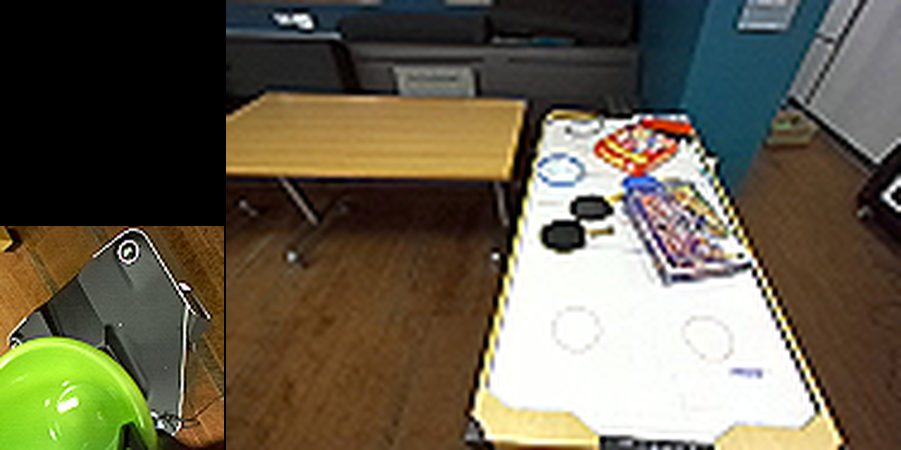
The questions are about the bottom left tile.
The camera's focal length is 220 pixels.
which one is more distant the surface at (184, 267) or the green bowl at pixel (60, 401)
The surface at (184, 267)
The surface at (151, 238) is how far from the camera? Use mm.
About 528 mm
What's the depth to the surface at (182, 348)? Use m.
About 0.532 m
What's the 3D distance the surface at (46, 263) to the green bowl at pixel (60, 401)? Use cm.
About 94.5 cm
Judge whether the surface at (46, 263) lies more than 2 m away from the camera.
Nope
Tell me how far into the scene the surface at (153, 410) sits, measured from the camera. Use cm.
About 60.1 cm
